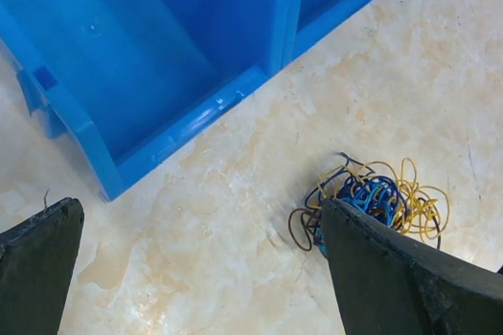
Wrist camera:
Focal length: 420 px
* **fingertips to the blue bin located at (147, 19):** 227 millimeters.
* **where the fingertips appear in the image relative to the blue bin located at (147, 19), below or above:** Below.
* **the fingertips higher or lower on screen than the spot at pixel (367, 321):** Higher.
